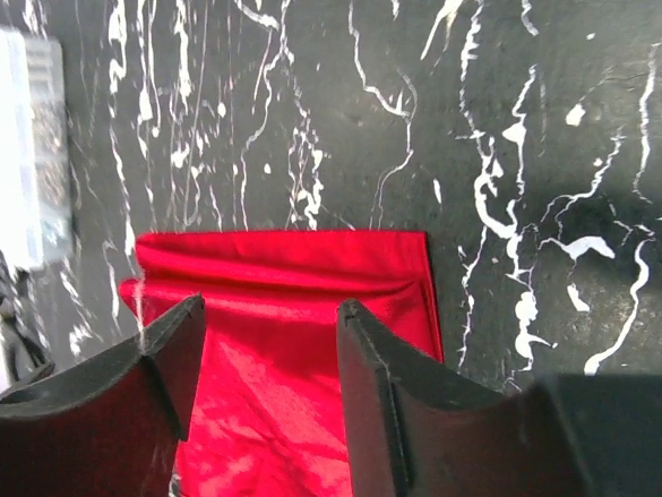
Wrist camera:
Question: Measure how far the spot at pixel column 309, row 162 and the spot at pixel column 615, row 335 are from each other.
A. 9.8 inches B. 2.4 inches C. 6.1 inches D. 3.8 inches
Answer: C

Question: please estimate depth for the spot at pixel column 82, row 119
A. 7.4 inches B. 10.6 inches C. 15.3 inches
Answer: C

Question: At what distance from the camera does the spot at pixel column 258, row 220 appear?
A. 11.4 inches B. 7.9 inches
Answer: A

Question: Quick check: how far is the spot at pixel column 52, row 79 from the spot at pixel column 616, row 147?
A. 11.0 inches B. 7.6 inches C. 5.3 inches D. 15.8 inches
Answer: D

Question: what depth is the spot at pixel column 52, row 79 at
A. 15.2 inches B. 27.0 inches
Answer: A

Question: Which one's nearer, the spot at pixel column 309, row 162 or the spot at pixel column 552, row 367?
A. the spot at pixel column 309, row 162 B. the spot at pixel column 552, row 367
Answer: B

Question: Distance between the spot at pixel column 82, row 119 and the spot at pixel column 552, row 367 please
A. 8.3 inches B. 15.0 inches C. 4.5 inches
Answer: B

